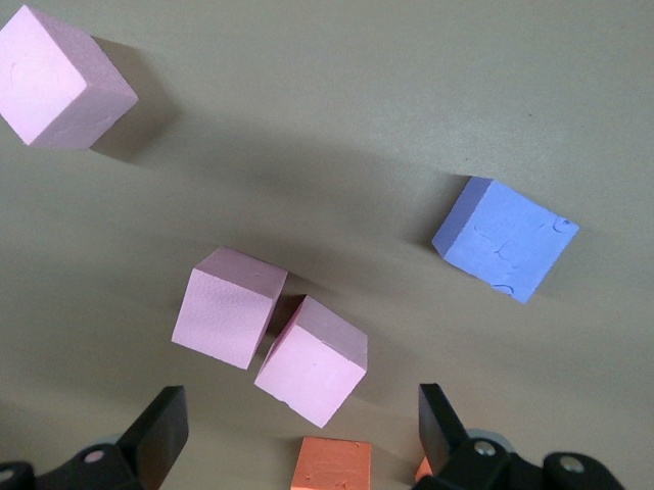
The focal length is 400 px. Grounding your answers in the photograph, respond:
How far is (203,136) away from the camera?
1.021 ft

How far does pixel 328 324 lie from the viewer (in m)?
0.306

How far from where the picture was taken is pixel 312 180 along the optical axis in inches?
12.21

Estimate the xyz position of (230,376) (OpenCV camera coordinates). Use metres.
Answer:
(-0.089, 0.118, 0.357)

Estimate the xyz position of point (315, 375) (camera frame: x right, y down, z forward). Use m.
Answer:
(-0.010, 0.092, 0.281)

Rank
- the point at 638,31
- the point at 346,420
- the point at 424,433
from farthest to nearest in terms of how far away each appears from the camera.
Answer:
the point at 346,420
the point at 638,31
the point at 424,433

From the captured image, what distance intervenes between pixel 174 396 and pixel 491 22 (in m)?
0.300

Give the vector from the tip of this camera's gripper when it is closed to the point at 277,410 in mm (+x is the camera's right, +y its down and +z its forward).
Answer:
(-36, 91, 196)

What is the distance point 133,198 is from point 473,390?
0.330m

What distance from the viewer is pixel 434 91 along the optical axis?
0.940 ft

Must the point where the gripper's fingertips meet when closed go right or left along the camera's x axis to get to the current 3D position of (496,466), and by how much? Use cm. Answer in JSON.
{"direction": "right", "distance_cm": 5.2}

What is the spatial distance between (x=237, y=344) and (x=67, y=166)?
0.695 feet

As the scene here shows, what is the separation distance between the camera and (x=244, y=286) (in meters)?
0.273

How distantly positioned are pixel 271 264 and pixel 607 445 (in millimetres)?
324

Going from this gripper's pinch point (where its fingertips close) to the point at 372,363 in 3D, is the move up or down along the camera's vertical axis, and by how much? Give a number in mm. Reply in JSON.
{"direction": "down", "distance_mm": 41}

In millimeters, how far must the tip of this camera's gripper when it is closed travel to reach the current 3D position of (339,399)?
132

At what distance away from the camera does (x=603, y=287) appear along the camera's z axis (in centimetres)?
30.5

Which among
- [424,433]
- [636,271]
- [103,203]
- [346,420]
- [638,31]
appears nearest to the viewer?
[424,433]

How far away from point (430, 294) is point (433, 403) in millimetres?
197

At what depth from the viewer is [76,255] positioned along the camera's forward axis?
0.346 m

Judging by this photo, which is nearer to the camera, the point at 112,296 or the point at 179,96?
the point at 179,96

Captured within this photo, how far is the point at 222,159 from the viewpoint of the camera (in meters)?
0.314

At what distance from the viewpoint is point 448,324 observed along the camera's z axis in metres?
0.324

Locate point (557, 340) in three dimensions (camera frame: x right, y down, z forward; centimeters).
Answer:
(18.5, 7.6, 31.8)

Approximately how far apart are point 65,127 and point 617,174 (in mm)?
397

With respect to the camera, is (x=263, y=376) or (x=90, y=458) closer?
(x=90, y=458)

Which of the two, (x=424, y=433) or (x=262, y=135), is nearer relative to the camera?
(x=424, y=433)
